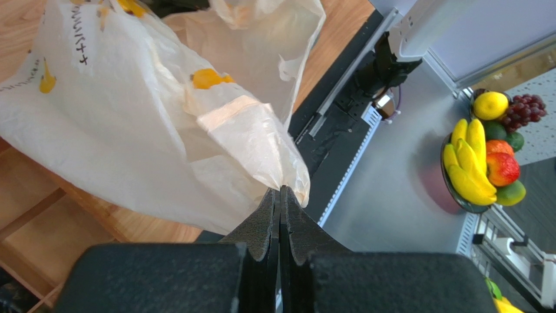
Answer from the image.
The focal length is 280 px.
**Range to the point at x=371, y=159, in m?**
0.601 meters.

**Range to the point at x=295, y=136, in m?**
0.537 meters.

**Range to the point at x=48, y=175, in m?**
0.338 meters.

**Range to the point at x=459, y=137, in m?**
0.668 meters.

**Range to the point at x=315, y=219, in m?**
0.505 meters.

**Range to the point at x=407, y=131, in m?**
0.679 meters.

